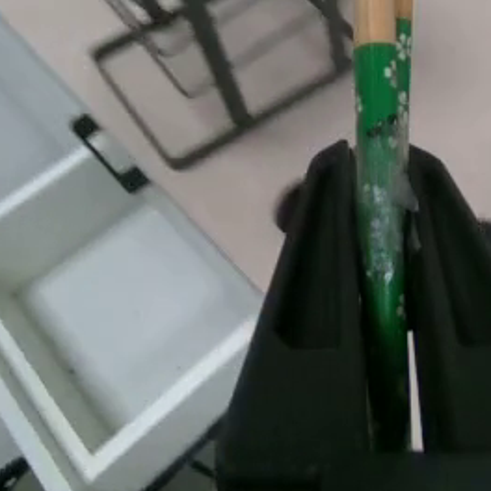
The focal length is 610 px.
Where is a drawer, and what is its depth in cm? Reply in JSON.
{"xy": [95, 304], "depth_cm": 75.4}
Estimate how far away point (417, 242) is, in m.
0.10
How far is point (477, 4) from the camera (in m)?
0.44
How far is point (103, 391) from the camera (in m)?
0.71
